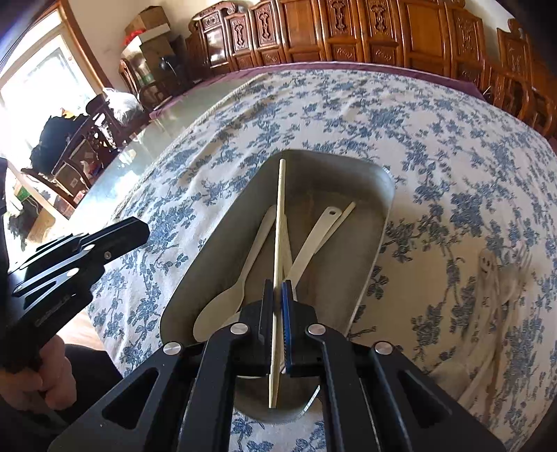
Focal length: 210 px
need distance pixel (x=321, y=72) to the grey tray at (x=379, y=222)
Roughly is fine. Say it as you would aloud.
Fifty-three centimetres.
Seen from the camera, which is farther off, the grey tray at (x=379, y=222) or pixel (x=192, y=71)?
Pixel (x=192, y=71).
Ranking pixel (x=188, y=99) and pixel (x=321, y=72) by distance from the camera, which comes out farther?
Pixel (x=188, y=99).
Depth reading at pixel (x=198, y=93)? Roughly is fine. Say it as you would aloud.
Sixty-seven centimetres.
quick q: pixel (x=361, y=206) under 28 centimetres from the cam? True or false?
True.
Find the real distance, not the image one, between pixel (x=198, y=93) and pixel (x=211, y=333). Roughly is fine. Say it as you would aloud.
Eighty-five centimetres.
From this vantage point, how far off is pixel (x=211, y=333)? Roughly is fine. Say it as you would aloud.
Sixteen centimetres.
